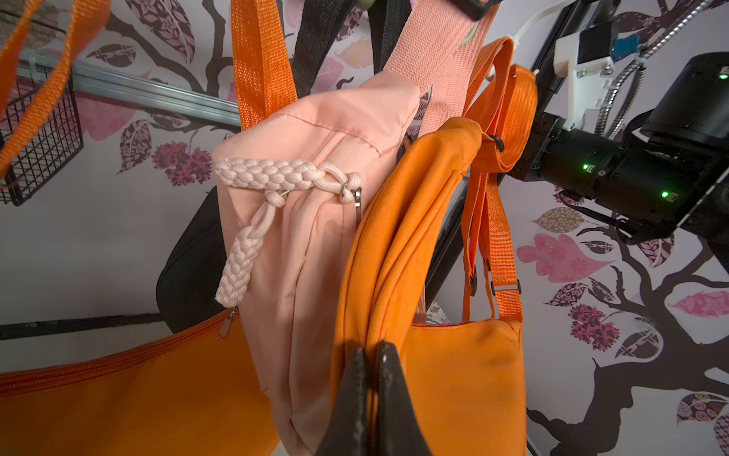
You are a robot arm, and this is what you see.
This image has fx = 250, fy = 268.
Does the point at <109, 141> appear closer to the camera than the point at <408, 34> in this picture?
no
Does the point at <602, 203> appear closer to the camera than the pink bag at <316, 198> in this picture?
no
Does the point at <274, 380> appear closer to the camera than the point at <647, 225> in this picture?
yes
